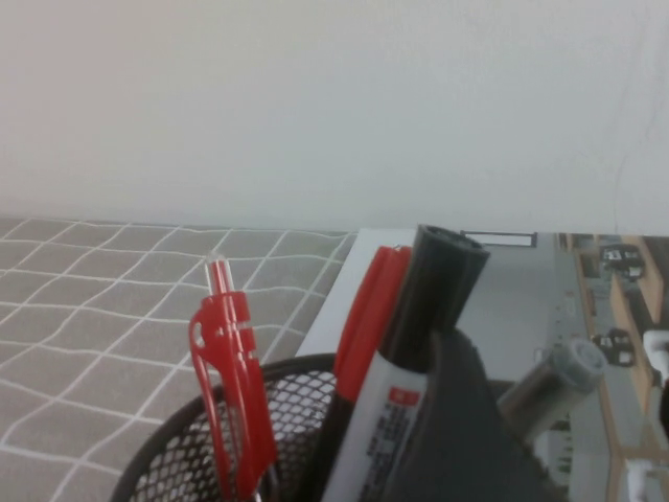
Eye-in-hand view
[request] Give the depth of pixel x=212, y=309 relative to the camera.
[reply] 165 millimetres
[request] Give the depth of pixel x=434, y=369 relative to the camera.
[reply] 95 millimetres
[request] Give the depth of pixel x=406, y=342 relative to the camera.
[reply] 144 millimetres
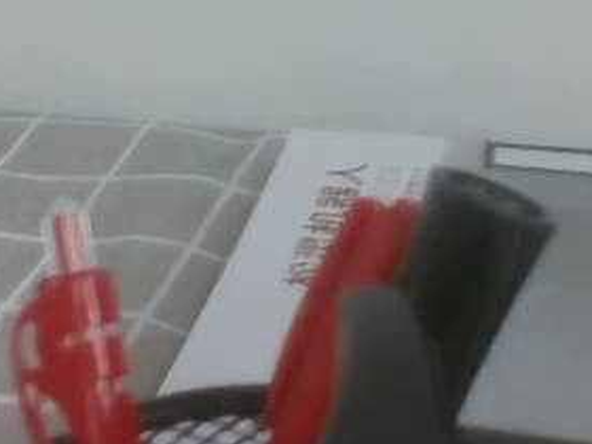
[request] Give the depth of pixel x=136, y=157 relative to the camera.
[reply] 461 millimetres
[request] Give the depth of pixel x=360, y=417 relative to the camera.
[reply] 89 millimetres
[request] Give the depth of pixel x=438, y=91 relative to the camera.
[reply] 462 millimetres
